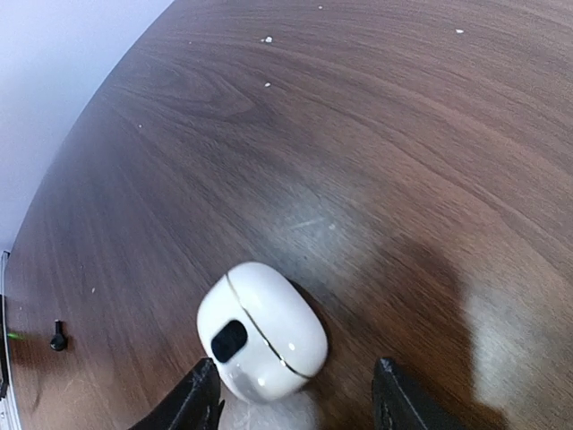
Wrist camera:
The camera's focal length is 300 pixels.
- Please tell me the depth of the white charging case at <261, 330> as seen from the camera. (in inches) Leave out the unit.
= 3.8
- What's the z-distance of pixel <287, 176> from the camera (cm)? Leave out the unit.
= 14.8
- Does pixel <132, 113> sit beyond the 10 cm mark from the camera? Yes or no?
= Yes
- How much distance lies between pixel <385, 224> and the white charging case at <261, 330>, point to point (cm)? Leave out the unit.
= 6.2
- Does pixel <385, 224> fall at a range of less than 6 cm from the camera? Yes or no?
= No
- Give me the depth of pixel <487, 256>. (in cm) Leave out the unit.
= 9.3
